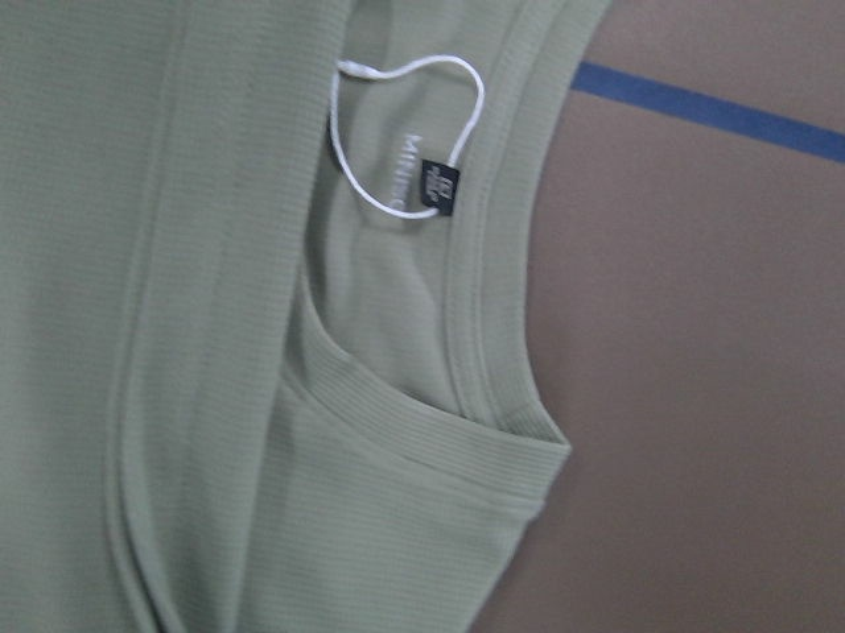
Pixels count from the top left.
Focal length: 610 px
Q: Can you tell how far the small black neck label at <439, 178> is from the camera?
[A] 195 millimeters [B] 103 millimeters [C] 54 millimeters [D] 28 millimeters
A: A
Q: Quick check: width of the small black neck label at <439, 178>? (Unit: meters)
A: 0.012 meters.
